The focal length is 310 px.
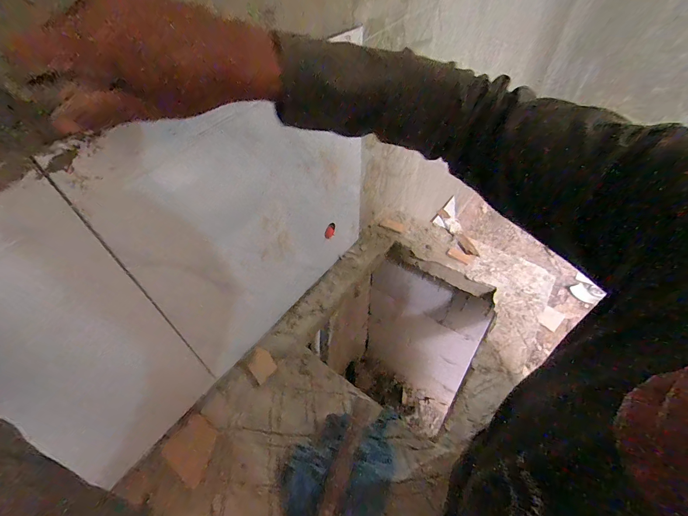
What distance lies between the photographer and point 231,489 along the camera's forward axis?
527 millimetres

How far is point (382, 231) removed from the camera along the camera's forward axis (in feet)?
3.051

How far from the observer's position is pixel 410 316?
49.01 inches

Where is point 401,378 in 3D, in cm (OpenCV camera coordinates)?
(29.6, 61.3, 159.3)

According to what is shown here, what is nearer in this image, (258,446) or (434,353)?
(258,446)

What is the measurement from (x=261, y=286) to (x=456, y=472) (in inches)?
18.91

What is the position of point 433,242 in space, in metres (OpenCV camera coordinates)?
(0.262, -0.044, 0.911)

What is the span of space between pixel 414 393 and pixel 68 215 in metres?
1.611

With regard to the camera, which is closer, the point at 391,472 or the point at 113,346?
the point at 113,346

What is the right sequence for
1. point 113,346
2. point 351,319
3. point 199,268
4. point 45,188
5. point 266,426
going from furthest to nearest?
point 351,319
point 266,426
point 199,268
point 113,346
point 45,188

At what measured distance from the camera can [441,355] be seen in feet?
4.213

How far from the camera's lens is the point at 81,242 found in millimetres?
320

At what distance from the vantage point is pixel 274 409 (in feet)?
2.009

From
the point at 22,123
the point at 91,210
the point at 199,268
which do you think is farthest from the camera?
the point at 199,268

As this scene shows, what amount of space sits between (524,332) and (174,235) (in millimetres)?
721

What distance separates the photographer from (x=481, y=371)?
0.653 m

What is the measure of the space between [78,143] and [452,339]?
116.9cm

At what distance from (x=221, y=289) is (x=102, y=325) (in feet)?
0.587

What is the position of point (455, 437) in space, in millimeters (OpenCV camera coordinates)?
(206, 331, 575)

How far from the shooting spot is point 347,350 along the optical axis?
1.626m

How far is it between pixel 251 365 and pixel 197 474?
0.659ft

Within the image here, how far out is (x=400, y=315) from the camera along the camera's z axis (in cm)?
128.5

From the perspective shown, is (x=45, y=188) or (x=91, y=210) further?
(x=91, y=210)
